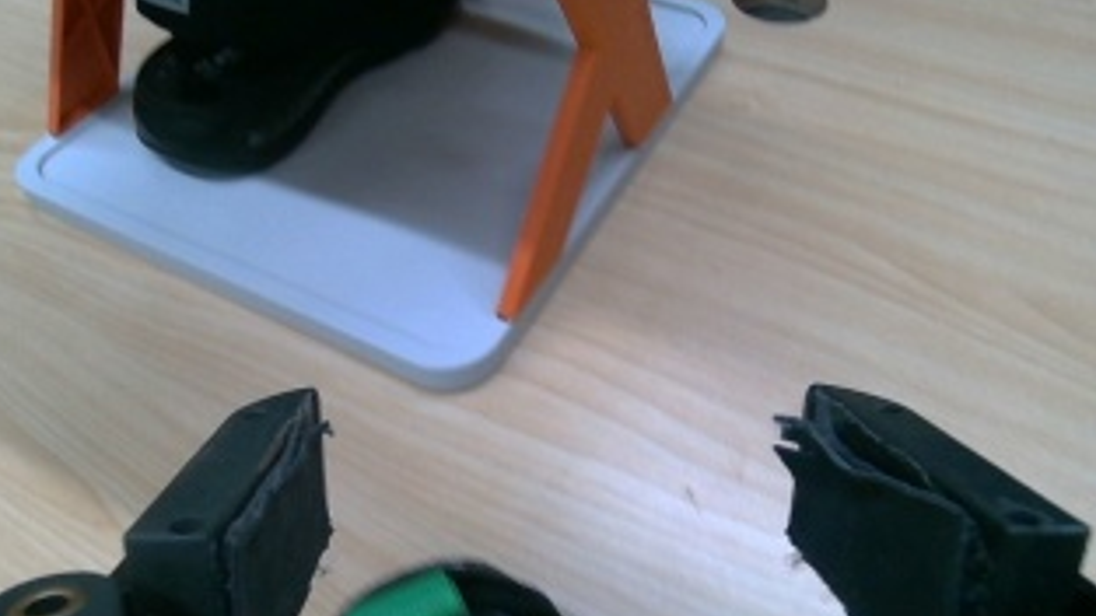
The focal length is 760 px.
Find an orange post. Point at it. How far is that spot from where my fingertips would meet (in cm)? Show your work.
Where the fingertips would meet: pixel (556, 425), depth ≈ 11.2 cm
Orange post: pixel (92, 5), depth ≈ 32.9 cm
Ahead = object depth − fingertip depth = 32.9 − 11.2 = 21.7 cm
Right of the fingertips ≈ -18.4 cm
Down from the fingertips ≈ -17.0 cm
Total distance = √(ahead² + right² + down²) = √(21.7² + (-18.4)² + (-17.0)²) = 33.1 cm
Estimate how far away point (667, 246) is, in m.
0.302
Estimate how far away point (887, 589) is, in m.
0.081
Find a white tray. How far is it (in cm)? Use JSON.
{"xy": [355, 243], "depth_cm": 29.7}
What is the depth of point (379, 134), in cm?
33.7
